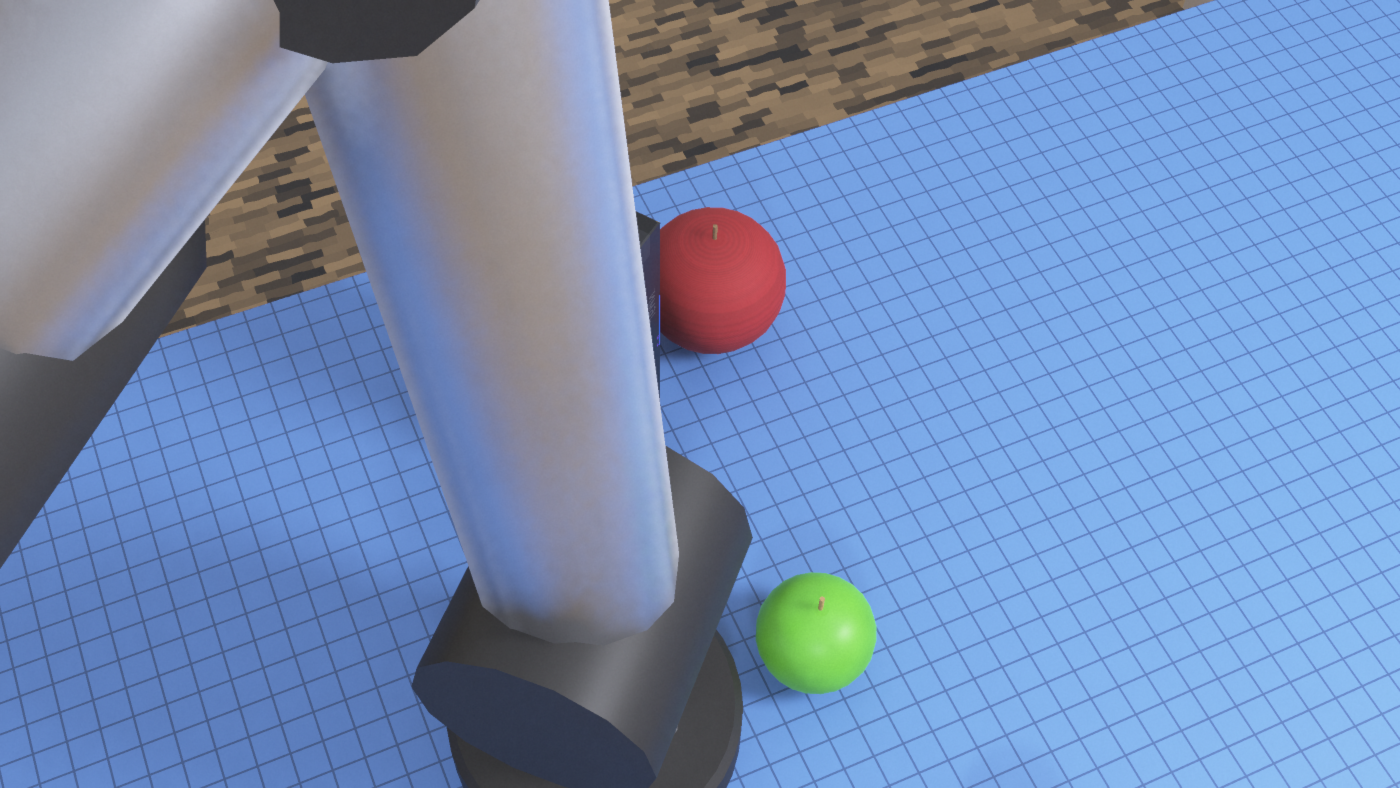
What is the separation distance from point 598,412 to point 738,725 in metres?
0.305

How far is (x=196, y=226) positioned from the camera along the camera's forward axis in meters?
0.412

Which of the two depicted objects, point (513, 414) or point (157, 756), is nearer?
point (513, 414)

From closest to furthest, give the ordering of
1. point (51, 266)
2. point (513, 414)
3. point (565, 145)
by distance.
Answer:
point (51, 266) → point (565, 145) → point (513, 414)

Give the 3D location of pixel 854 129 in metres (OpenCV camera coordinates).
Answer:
(0.098, -0.168, 1.031)

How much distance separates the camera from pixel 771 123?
2.282 meters

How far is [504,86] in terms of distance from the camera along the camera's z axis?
1.290ft

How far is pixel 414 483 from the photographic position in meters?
0.882

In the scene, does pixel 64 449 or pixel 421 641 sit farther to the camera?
pixel 421 641

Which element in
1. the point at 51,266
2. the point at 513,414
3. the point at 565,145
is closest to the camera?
the point at 51,266

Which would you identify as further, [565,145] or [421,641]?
[421,641]

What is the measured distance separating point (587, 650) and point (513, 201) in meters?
0.254

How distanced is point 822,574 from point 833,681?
5.3cm

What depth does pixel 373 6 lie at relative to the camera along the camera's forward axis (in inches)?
13.32

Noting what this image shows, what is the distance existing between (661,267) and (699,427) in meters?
0.092

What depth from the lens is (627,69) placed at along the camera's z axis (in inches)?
91.84

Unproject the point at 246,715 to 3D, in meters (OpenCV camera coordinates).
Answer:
(-0.225, 0.159, 0.807)

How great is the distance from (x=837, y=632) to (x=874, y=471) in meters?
0.136

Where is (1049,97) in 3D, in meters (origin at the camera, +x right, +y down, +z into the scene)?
(0.225, -0.191, 1.050)

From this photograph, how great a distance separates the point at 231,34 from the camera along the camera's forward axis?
1.152ft

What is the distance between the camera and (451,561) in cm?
85.7

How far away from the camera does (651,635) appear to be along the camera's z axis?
646 mm

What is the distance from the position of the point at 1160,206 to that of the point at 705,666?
0.430 m
